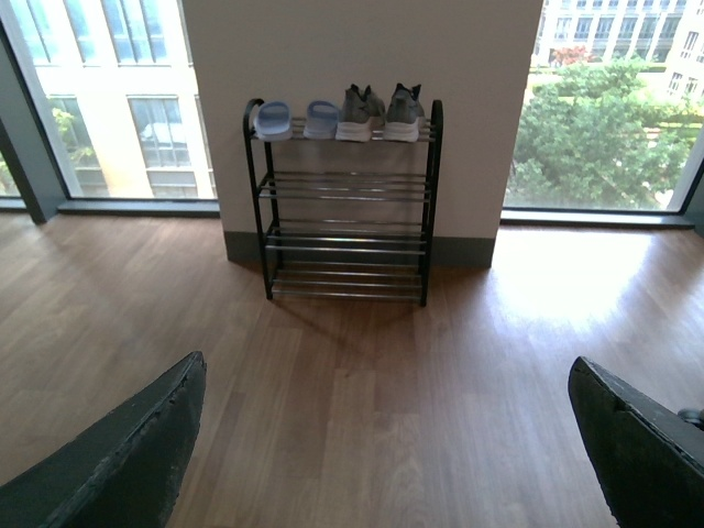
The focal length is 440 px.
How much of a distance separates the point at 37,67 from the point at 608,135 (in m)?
2.225

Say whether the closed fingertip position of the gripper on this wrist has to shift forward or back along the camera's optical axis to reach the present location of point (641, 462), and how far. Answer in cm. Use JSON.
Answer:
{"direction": "back", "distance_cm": 2.3}

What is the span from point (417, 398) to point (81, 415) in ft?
2.415

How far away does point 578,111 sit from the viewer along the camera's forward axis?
1.602 meters

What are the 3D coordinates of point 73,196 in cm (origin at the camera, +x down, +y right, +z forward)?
(-32.9, -126.1, 196.1)

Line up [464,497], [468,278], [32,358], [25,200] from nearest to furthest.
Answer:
[464,497] < [32,358] < [468,278] < [25,200]

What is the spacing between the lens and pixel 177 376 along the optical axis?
0.087m

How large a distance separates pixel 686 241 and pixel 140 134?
2173 mm

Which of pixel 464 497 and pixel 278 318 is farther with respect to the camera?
pixel 278 318

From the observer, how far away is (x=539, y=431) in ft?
2.977

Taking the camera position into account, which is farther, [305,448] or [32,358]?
[32,358]

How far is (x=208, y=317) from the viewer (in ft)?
4.031

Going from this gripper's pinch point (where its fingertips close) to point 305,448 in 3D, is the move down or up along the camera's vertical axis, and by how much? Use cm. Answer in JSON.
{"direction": "down", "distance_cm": 33.8}

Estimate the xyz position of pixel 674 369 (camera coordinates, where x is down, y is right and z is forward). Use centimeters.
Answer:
(24.3, 78.5, 105.6)

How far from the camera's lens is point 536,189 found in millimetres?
1765

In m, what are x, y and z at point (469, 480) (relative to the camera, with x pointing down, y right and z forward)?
(0.398, 0.220, 0.821)

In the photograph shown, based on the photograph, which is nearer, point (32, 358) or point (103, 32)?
point (32, 358)

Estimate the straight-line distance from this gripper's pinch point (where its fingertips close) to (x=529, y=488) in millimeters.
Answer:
865

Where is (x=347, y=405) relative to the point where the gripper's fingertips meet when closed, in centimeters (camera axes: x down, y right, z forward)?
(27.8, -1.9, 86.7)

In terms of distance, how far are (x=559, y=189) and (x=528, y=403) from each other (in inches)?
42.93

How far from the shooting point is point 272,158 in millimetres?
1355

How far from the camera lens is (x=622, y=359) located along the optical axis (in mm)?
1082

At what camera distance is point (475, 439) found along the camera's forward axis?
35.26 inches

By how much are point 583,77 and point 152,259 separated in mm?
1644

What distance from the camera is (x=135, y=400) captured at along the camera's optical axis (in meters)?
0.080

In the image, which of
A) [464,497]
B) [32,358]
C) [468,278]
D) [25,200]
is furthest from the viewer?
[25,200]

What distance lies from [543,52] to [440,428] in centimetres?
134.0
